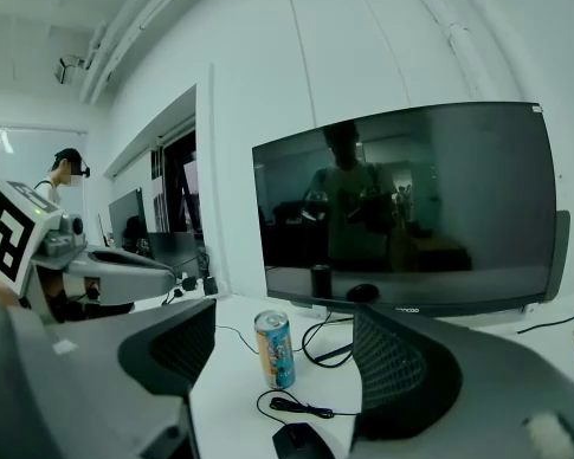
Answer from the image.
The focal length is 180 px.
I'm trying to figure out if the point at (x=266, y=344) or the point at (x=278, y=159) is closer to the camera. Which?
the point at (x=266, y=344)
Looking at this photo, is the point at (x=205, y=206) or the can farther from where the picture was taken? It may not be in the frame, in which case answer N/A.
the point at (x=205, y=206)
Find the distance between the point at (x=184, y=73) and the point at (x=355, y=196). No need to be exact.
48 inches
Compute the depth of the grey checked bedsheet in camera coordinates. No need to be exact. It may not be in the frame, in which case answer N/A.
N/A
